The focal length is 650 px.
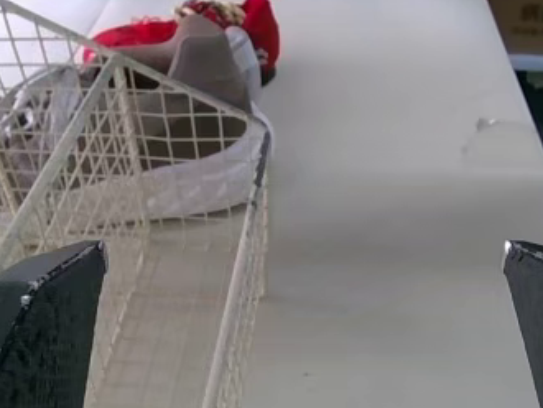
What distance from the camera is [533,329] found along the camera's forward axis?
0.304 ft

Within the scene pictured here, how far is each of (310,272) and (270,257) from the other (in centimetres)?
2.5

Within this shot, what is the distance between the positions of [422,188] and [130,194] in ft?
0.619

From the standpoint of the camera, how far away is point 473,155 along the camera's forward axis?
458 mm

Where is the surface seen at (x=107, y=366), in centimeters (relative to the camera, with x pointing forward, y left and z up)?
(31.8, 8.2, -8.1)

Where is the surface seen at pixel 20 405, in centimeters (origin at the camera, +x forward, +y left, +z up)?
(6.5, 2.6, -2.1)

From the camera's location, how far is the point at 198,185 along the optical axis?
15.20 inches

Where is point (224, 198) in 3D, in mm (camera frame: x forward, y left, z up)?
(398, 29, 4)

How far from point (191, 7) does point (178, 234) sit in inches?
8.31

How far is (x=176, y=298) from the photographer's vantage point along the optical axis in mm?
353

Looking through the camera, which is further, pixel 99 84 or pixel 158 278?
pixel 158 278

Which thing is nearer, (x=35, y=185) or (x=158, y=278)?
(x=35, y=185)

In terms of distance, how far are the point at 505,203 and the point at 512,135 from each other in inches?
3.18

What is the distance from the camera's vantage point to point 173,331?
336 millimetres

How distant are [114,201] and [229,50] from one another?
104 millimetres

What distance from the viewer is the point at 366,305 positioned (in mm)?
348

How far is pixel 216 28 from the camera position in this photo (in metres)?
0.362

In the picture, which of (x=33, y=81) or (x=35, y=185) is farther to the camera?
(x=33, y=81)

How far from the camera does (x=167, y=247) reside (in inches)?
15.16

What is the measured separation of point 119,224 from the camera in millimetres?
369

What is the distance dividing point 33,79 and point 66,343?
0.276 meters
